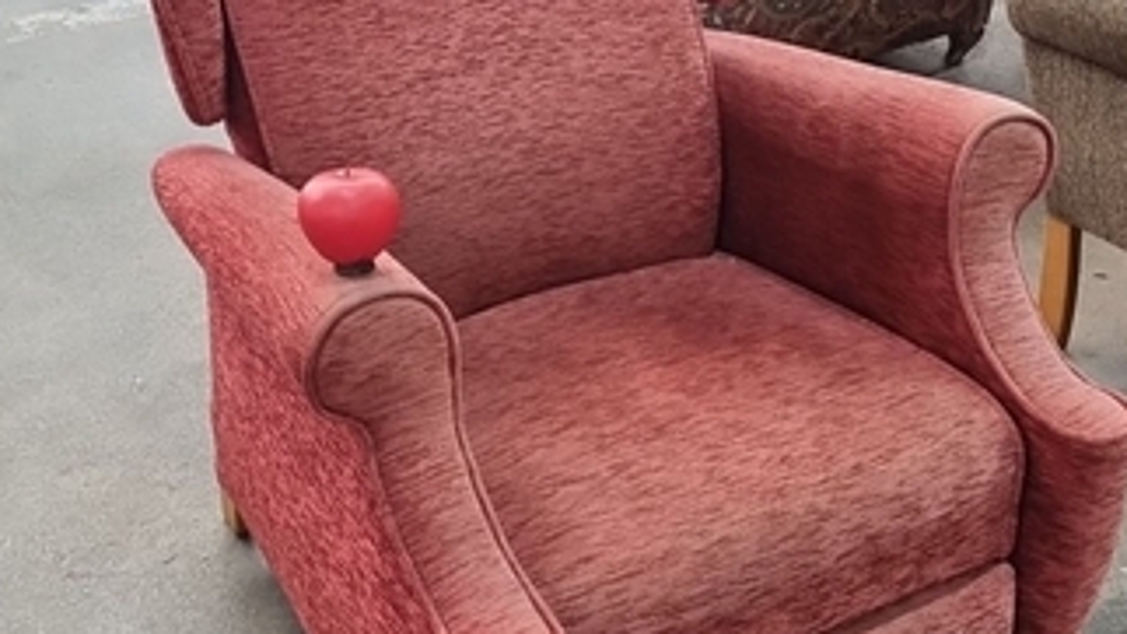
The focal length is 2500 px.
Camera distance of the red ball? 1.85 metres.
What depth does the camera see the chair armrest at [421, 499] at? 1.95 metres.
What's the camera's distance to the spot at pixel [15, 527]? 2.72 metres.
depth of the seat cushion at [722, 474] 2.08 metres.
